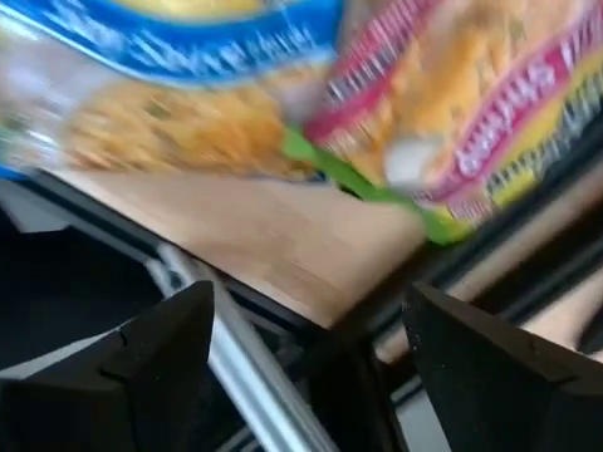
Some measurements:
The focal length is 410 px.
If this photo were rotated a quarter turn clockwise, which part would the blue packet seen at (121, 75) end up in, bottom or top?
Top
Which side of the blue packet seen at (121, 75), left or right as the camera sees it, would you poke so that it slides farther from the red-and-yellow packet seen at (486, 113)?
Right
